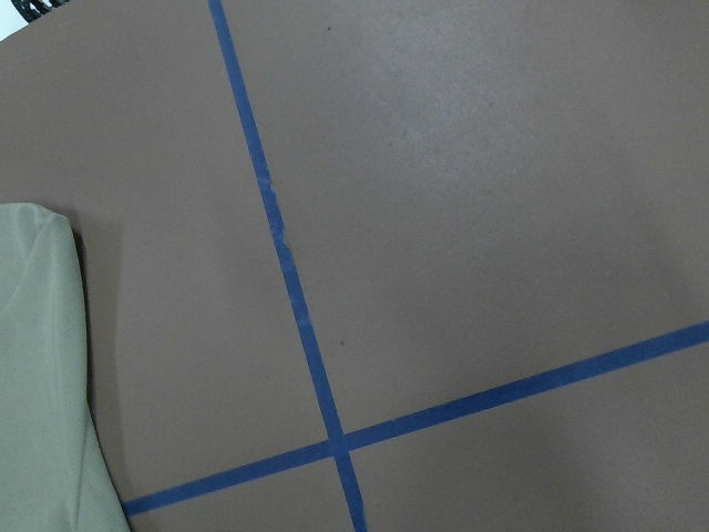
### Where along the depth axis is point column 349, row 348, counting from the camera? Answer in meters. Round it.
about 0.32 m

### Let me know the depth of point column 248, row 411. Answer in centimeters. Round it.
about 33 cm

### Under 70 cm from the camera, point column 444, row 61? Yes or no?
yes

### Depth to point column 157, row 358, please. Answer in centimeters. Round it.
about 36 cm

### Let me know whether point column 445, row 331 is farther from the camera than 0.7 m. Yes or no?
no

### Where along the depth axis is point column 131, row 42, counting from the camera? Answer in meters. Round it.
about 0.41 m

